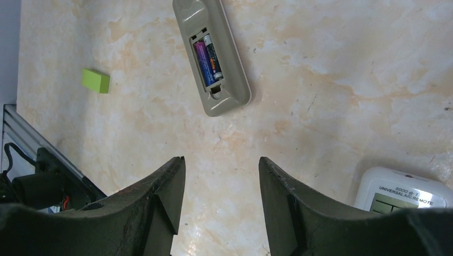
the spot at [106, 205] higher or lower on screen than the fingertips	lower
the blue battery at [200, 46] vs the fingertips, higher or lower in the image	higher
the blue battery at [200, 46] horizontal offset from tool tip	2.0 cm to the left
